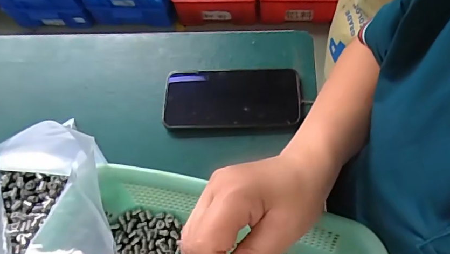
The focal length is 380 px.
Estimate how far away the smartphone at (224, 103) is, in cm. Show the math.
Edges: (164, 98), (302, 98)
Physical size parallel to the image plane ~ 16.5 cm
Size in the image = 302 - 164 = 138 px
Depth = focal length * physical size / size in the image = 380 * 16.5 / 138 = 45.4 cm
